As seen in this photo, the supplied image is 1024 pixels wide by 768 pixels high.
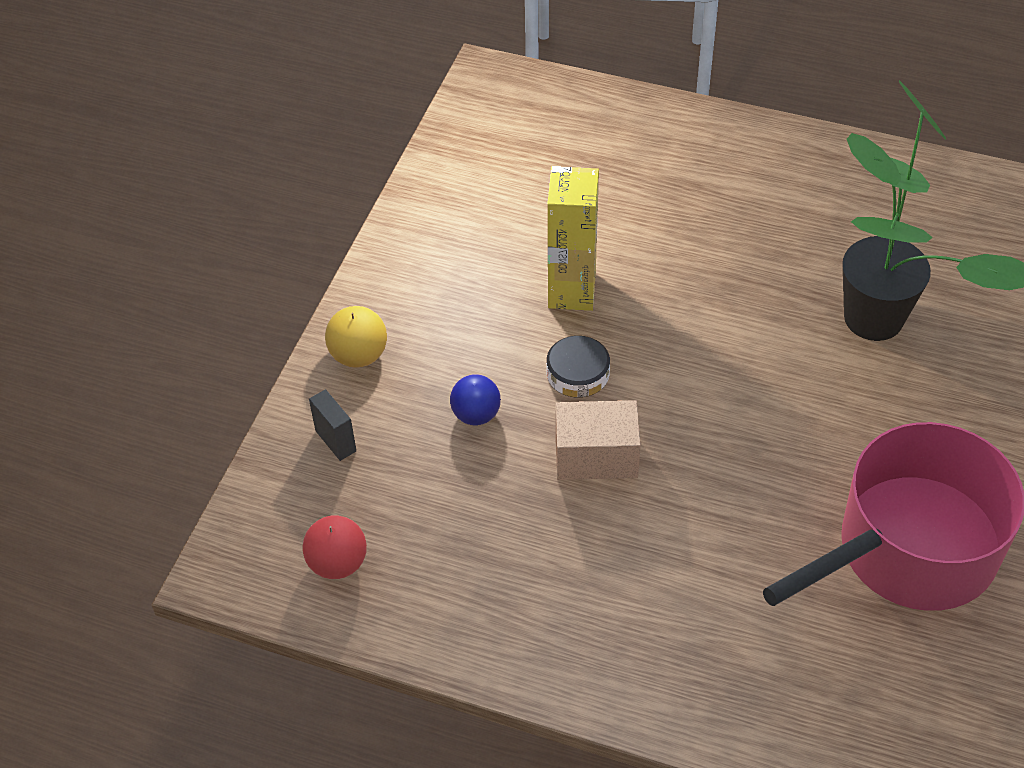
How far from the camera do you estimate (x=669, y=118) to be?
7.870 feet

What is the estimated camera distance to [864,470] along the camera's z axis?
1.913 meters

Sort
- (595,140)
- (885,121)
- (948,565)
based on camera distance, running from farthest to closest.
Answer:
(885,121) > (595,140) > (948,565)

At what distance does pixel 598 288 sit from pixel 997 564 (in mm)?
674

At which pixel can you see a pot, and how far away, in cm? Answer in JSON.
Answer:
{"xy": [925, 515], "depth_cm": 194.2}

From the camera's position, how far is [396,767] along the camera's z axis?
8.782 ft

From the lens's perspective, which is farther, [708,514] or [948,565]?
[708,514]

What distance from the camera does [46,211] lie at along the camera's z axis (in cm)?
351.4

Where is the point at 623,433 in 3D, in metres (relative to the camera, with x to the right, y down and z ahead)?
(0.140, 0.062, 1.944)

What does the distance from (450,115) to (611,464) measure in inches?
28.42

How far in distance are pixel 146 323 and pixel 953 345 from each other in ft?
5.986

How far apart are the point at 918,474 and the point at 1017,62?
211.0 centimetres

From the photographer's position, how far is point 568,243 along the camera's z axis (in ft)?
6.756

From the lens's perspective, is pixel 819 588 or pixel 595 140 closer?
pixel 819 588

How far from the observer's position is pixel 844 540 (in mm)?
1908

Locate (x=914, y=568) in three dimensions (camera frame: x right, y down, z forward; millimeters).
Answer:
(466, 214, 1797)

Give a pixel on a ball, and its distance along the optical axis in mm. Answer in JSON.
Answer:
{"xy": [475, 399], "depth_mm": 1998}

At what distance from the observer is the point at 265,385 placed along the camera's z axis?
3.194m

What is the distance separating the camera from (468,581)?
1903 mm
